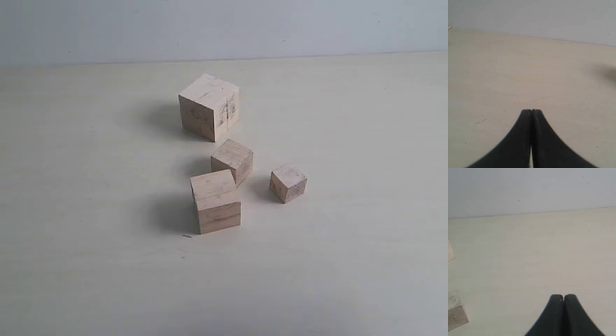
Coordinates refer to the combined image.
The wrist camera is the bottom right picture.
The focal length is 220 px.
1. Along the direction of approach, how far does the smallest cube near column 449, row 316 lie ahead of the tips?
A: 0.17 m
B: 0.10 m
A
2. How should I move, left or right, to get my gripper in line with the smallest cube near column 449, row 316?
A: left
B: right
A
